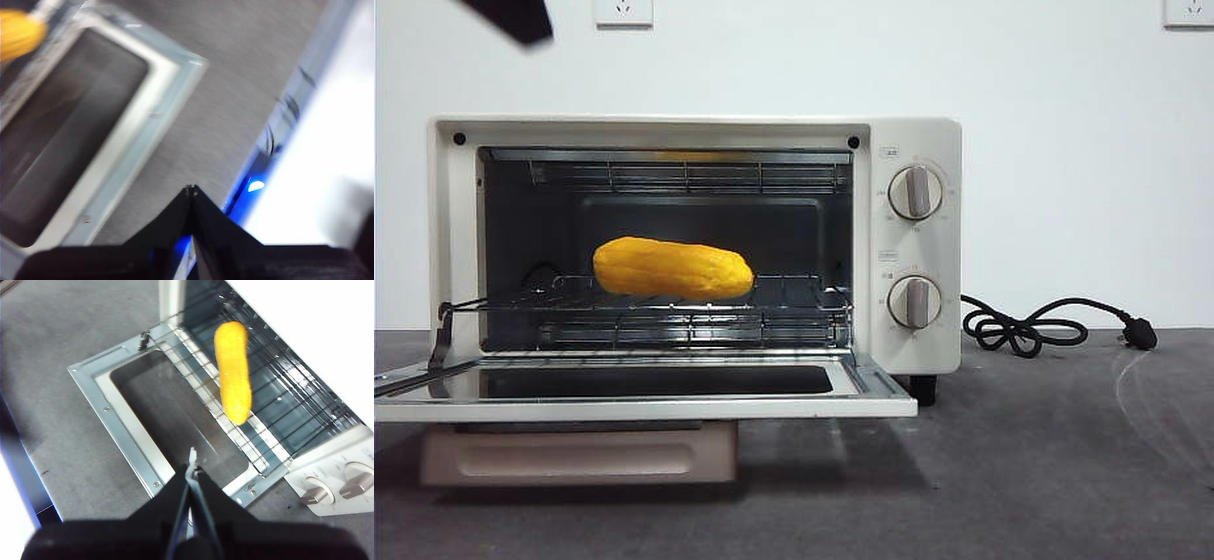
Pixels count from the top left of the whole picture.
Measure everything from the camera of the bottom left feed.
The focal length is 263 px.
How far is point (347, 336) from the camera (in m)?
0.194
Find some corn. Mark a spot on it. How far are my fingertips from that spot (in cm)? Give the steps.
Where the fingertips would meet: pixel (191, 470), depth ≈ 13.4 cm
Corn: pixel (233, 369), depth ≈ 30.6 cm
Forward = object depth - fingertip depth = 30.6 - 13.4 = 17.2 cm
Right of the fingertips ≈ 4.9 cm
Down from the fingertips ≈ -8.3 cm
Distance = √(forward² + right² + down²) = √(17.2² + 4.9² + (-8.3)²) = 19.7 cm
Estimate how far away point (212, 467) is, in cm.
37.3
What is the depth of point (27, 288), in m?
0.460
